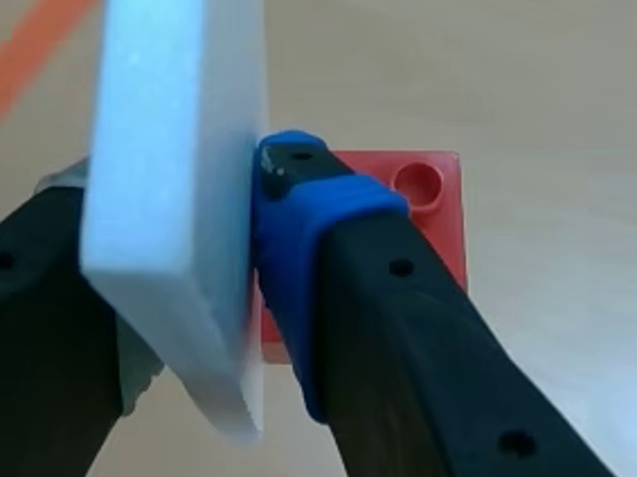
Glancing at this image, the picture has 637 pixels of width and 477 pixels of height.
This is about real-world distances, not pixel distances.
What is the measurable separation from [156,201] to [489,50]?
283 mm

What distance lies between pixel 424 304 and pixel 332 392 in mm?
26

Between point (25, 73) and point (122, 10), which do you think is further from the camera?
point (25, 73)

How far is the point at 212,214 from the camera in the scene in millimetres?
78

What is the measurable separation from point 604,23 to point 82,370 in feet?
0.959

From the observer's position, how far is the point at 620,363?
266mm

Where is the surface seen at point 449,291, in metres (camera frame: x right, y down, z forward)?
(0.012, 0.005, 0.086)

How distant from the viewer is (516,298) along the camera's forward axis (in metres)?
0.276

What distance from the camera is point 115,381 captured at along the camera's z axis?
11.4cm

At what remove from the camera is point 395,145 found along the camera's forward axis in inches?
11.97

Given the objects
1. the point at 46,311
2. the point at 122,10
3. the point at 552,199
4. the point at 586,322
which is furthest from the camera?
the point at 552,199

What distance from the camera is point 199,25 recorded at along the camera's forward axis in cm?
6.9

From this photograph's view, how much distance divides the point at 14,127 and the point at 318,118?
10.5 cm

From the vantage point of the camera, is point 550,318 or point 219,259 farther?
point 550,318

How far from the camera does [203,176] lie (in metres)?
0.071

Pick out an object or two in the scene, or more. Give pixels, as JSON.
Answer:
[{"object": "red brick", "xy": [417, 196]}]

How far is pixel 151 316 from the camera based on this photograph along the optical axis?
78mm

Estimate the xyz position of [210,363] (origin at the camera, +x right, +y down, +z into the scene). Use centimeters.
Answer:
(-1.1, 1.3, 9.5)
